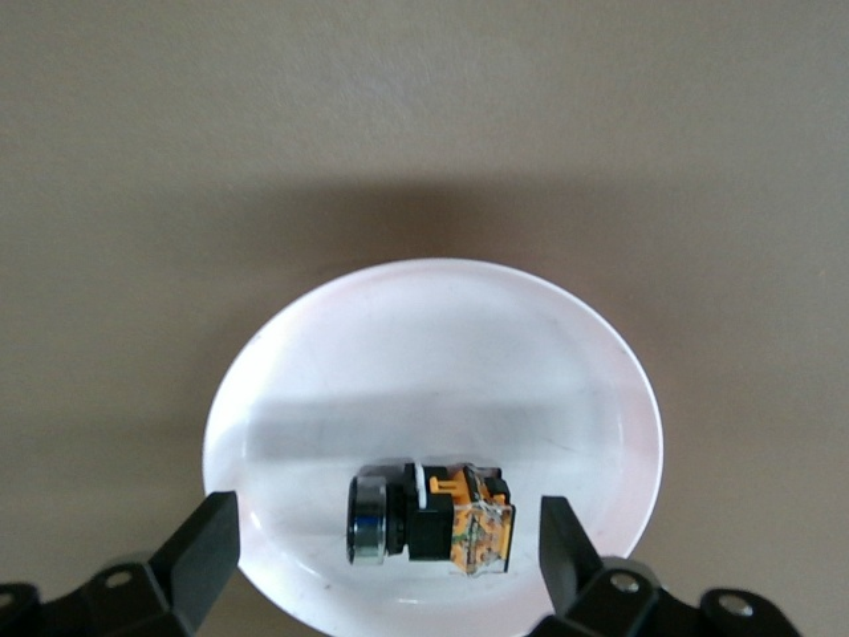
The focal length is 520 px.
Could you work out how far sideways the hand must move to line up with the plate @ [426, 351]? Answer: right: 1.1 cm
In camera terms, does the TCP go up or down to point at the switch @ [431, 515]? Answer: down
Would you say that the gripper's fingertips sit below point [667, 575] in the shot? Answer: no
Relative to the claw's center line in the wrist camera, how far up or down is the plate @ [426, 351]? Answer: up: 4.2 cm
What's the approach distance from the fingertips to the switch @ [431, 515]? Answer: approx. 3.3 cm
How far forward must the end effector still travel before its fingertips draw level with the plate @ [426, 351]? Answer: approx. 4.9 cm
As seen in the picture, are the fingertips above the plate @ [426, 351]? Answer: no
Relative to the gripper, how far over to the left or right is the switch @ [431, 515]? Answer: right: 1.3 cm
